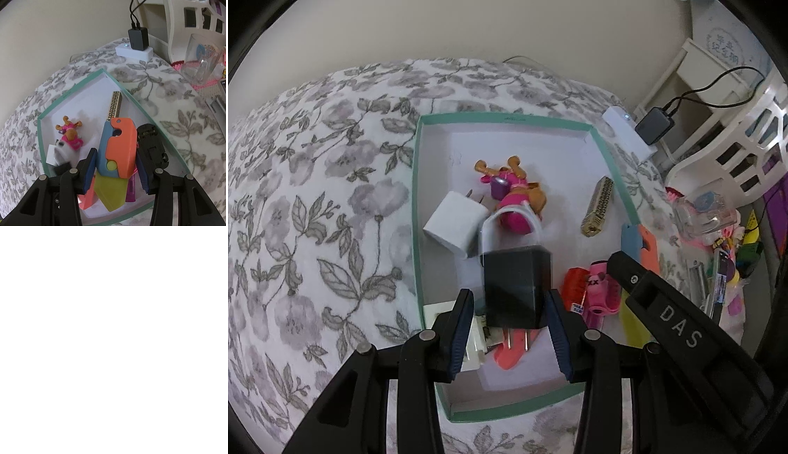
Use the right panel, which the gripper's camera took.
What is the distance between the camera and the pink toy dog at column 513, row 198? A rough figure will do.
About 17 centimeters.
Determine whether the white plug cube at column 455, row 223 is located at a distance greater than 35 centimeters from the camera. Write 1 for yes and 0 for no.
0
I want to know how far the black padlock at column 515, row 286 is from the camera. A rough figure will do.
About 12 centimeters.
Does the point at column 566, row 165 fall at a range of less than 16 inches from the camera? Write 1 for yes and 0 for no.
1
